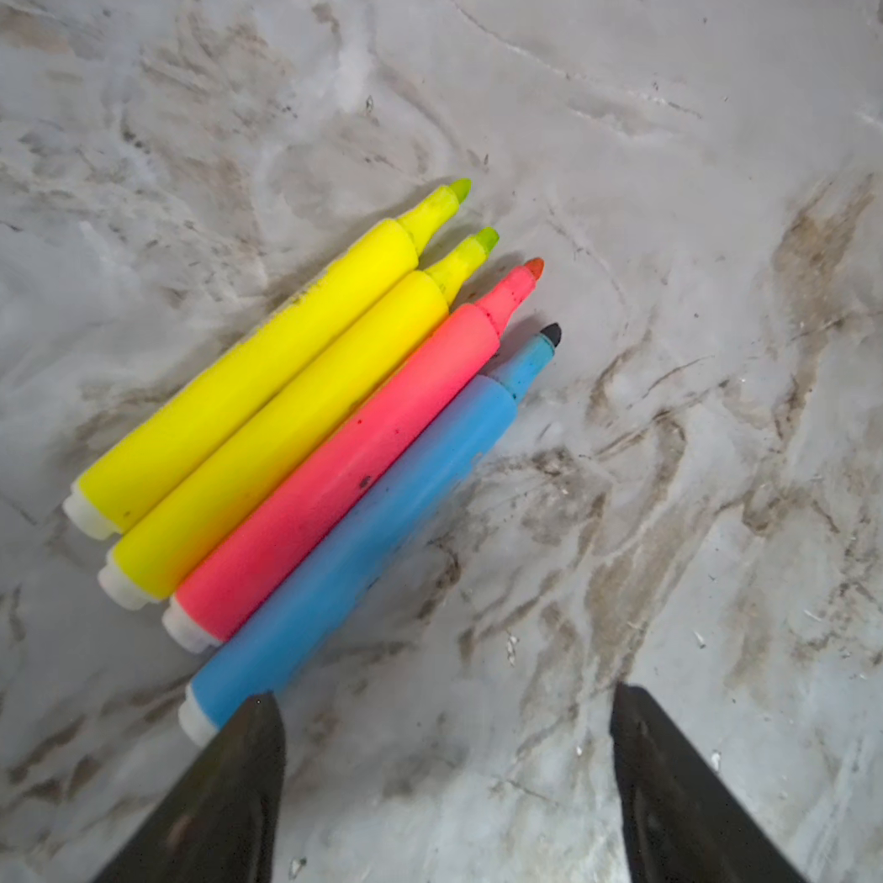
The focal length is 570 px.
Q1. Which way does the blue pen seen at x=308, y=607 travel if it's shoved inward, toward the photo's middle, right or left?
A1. Right

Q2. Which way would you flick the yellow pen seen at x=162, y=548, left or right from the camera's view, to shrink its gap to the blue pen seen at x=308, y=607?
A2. Right

